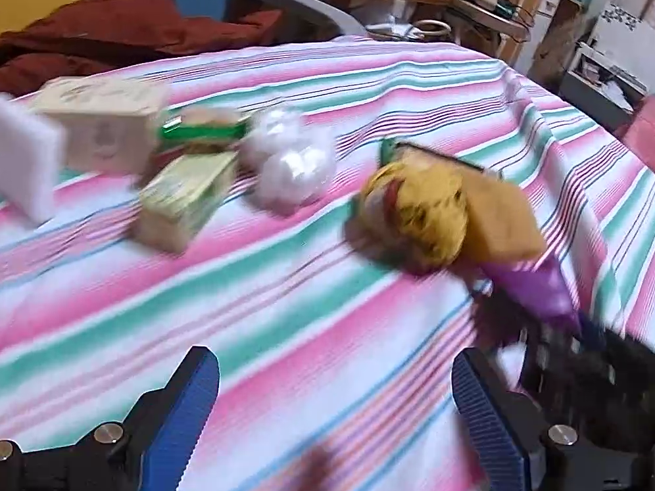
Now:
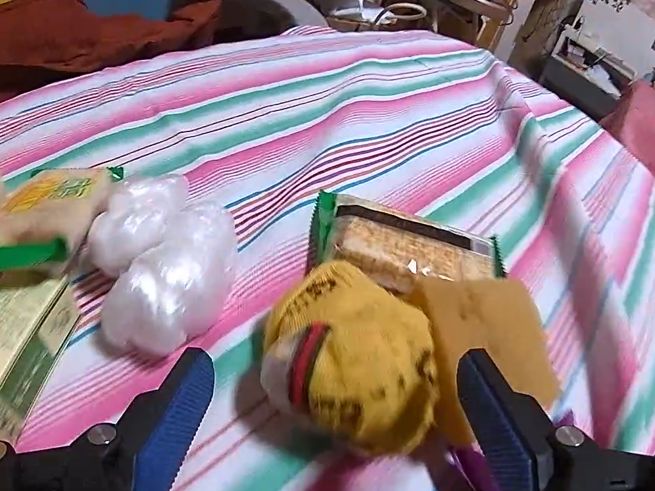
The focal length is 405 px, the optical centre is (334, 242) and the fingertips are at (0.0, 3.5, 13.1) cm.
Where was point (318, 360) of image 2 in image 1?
[400, 190]
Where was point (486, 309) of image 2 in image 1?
[496, 190]
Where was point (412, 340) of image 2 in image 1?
[454, 182]
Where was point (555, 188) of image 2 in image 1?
[546, 150]
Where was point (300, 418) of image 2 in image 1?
[387, 233]
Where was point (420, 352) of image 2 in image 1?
[458, 188]
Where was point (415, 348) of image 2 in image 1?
[456, 186]
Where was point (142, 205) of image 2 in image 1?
[282, 119]
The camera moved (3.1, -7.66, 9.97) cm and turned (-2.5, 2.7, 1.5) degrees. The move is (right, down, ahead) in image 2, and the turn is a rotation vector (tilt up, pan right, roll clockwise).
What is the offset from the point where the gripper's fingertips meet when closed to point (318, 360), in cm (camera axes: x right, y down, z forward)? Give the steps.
Match in image 1: (400, 190)
Lens distortion: small
With the camera's turn undone = (400, 190) rotated by (2.5, -2.7, -1.5) degrees = (379, 171)
Disparity in y = 171 - 360 = -189 px
Pixels from centre = 171 - 242 = -71 px
Depth = (focal length * move down - pixels from centre * move ahead) / disparity = (405 * (-7.66) - (-71) * 9.97) / (-189) = (-3102.3 - (-707.87)) / (-189) = -2394.43 / (-189) = 12.7 cm
Right of the camera = (x - centre x) * depth / focal length = (318 - 334) * 12.7 / 405 = -0.5 cm
Down from the camera = (y - centre y) * depth / focal length = (360 - 242) * 12.7 / 405 = 3.7 cm
Offset = (right, down, depth) - fingertips = (-0.5, 3.7, 12.7) - (0.0, 3.5, 13.1) = (-0.5, 0.2, -0.4) cm
Between the fingers? yes
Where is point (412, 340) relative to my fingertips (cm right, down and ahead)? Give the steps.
Match in image 1: (454, 182)
Lens distortion: small
With the camera's turn undone = (454, 182) rotated by (2.5, -2.7, -1.5) degrees = (433, 162)
Disparity in y = 162 - 340 = -178 px
Pixels from centre = 162 - 242 = -80 px
Depth = (focal length * move down - pixels from centre * move ahead) / disparity = (405 * (-7.66) - (-80) * 9.97) / (-178) = (-3102.3 - (-797.6)) / (-178) = -2304.7 / (-178) = 12.9 cm
Right of the camera: about 2.6 cm
Down from the camera: about 3.3 cm
Offset = (right, down, depth) - fingertips = (2.6, 3.3, 12.9) - (0.0, 3.5, 13.1) = (2.6, -0.2, -0.2) cm
Between the fingers? maybe
